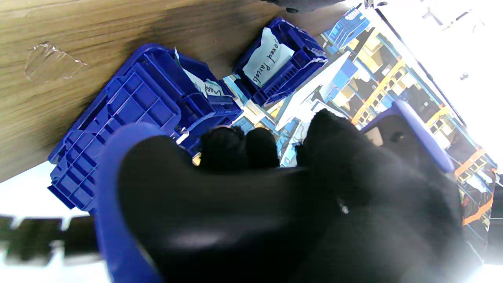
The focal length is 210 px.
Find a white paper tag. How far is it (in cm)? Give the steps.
Location: (273, 54)
Edge pixels: (247, 75), (278, 42)
Span in the image = √((278 - 247)² + (75 - 42)²) = 45 px
Actual span ≈ 12.0 cm
Depth = focal length × actual span / span in the image = 210 × 12.0 / 45 = 56.0 cm
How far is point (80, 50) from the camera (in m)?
0.26
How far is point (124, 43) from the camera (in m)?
0.29
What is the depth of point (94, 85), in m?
0.32
